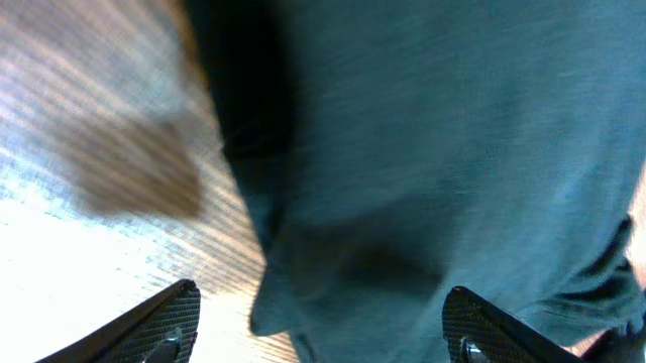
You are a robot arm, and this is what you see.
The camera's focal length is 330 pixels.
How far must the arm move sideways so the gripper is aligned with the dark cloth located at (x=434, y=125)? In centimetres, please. 4.2 cm to the right
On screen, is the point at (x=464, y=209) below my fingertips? No
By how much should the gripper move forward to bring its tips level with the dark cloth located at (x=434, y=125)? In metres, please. Roughly 0.050 m
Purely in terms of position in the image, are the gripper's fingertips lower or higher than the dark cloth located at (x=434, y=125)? Lower
